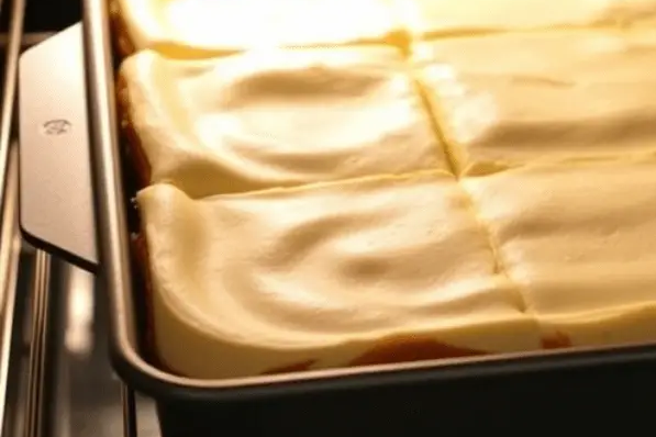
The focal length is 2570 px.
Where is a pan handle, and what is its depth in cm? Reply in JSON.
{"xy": [55, 150], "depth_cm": 80.4}
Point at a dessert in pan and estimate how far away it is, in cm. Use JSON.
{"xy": [537, 150], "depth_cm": 83.2}
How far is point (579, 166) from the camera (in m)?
0.821
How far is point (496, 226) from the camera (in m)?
0.784
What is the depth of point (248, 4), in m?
0.915
